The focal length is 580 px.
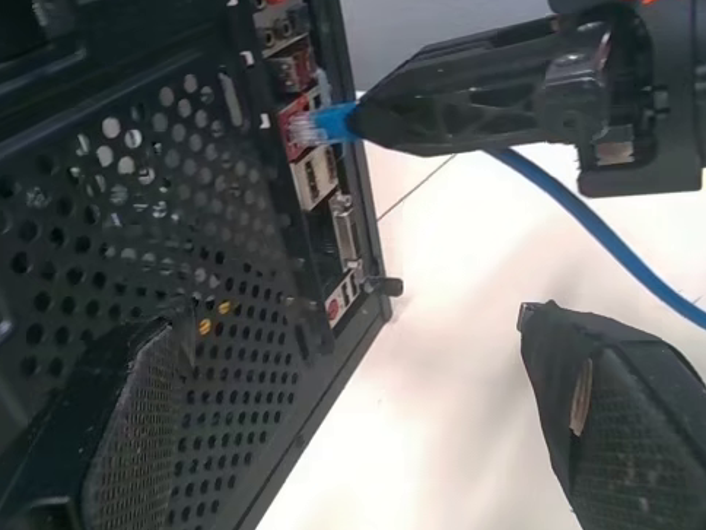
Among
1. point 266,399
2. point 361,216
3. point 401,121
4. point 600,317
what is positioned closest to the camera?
point 600,317

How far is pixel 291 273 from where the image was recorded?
0.22 meters

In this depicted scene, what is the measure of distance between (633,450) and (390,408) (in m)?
0.19

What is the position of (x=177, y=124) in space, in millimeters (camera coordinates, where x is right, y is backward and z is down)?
(-50, -160, -40)

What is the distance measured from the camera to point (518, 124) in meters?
0.15

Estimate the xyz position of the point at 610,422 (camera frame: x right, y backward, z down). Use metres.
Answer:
(0.032, -0.074, 0.020)

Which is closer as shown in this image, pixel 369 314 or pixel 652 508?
pixel 652 508

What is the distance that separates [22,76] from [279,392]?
0.14 meters

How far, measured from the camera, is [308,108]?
8.62 inches

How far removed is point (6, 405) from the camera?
120 millimetres

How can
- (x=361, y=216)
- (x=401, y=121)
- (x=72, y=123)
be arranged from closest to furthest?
(x=72, y=123), (x=401, y=121), (x=361, y=216)

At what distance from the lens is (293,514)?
0.22m

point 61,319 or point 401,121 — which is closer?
point 61,319

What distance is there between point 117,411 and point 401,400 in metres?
0.20

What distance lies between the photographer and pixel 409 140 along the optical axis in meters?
0.18

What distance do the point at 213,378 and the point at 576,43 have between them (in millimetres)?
138

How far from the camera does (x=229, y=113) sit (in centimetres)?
17.9

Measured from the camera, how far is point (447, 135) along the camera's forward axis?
0.548 ft

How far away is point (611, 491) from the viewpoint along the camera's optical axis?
0.07 meters

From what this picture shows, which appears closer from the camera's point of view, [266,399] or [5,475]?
[5,475]

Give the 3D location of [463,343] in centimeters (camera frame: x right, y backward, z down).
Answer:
(5.3, -28.2, 3.8)

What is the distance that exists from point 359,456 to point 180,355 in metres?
0.15

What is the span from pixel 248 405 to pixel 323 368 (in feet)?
0.18
